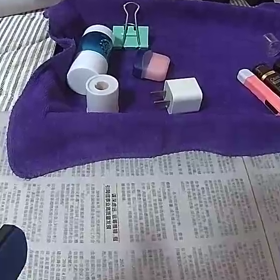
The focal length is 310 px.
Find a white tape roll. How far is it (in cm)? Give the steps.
Position in the image: (103, 93)
Endpoints: (85, 94), (118, 93)
Size in pixels = sqrt((118 - 85)**2 + (94 - 93)**2) = 33 px
True size ~ 2.8 cm
Distance from the camera = focal length * true size / size in pixels = 310 * 2.8 / 33 = 26.3 cm
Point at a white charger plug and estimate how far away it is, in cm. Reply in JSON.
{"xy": [183, 103], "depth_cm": 27.7}
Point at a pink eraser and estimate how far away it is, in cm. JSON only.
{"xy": [153, 66], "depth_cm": 30.6}
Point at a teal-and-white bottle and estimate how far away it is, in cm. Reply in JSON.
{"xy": [89, 55], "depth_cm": 28.0}
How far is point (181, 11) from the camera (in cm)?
37.6
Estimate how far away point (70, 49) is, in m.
0.272
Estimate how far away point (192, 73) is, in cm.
33.0
